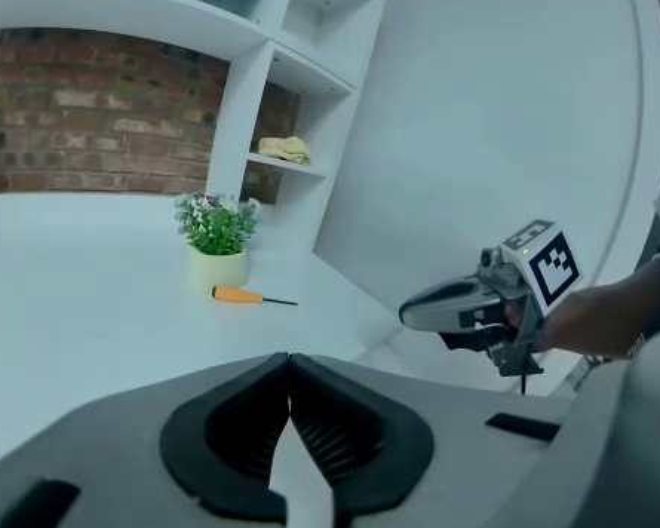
Estimate the depth separation of pixel (x=134, y=350) relative to pixel (x=202, y=426). A rough figure will do.
176 millimeters.
how about pixel (x=183, y=260), is it farther than 1000 millimeters from the camera
No.
Estimate the real-world distance between pixel (x=183, y=260) and pixel (x=134, y=350). A rough figure will do.
259 millimeters.
quick check: pixel (x=101, y=337) or pixel (x=411, y=52) closer to cam?
Pixel (x=101, y=337).
How far away from the viewer does pixel (x=396, y=227) sit? A rough figure will do.
864 millimeters.
How far away does pixel (x=341, y=214) sit from the point where this was shot? A rough figure will do.
1034 millimeters.
